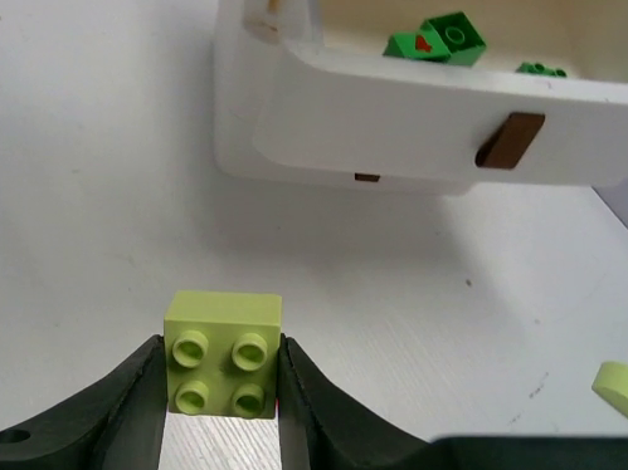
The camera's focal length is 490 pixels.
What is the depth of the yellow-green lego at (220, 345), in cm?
14.1
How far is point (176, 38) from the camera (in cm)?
52.0
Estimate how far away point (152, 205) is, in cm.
43.7
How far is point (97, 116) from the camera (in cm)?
46.4
